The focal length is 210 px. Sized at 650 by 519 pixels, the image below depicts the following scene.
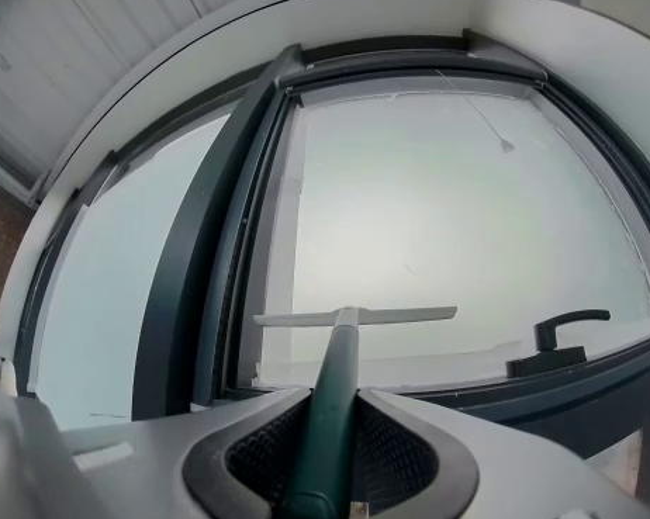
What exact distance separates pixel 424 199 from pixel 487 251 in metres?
0.134

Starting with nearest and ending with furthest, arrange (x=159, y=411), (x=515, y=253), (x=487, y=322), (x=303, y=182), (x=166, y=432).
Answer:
(x=166, y=432), (x=159, y=411), (x=487, y=322), (x=515, y=253), (x=303, y=182)

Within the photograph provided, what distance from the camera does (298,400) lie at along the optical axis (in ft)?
0.259

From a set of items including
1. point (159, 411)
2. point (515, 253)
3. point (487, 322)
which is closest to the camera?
point (159, 411)

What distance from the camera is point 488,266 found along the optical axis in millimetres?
256

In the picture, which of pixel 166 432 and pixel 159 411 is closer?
pixel 166 432

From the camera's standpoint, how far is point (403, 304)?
0.263 m

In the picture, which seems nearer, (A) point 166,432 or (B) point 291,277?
(A) point 166,432

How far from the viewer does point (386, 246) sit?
311 mm

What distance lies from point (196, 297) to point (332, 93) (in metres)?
0.648

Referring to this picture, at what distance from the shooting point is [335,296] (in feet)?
0.961

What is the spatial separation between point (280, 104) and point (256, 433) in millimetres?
633

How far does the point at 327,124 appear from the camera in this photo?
1.723ft

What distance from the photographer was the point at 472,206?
1.015ft

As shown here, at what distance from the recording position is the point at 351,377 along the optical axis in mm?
97

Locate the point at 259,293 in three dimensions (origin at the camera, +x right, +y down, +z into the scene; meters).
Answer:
(-0.096, 0.048, 0.303)

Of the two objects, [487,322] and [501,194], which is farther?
[501,194]

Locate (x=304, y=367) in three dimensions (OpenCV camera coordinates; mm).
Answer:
(-28, 141, 254)

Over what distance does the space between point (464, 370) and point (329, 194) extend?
0.352 meters

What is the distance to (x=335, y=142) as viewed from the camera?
473 mm

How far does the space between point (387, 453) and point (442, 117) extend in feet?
2.105

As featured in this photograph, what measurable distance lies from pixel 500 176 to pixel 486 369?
0.350m

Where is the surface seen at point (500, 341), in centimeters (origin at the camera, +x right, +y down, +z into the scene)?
(22.1, 9.7, 20.5)
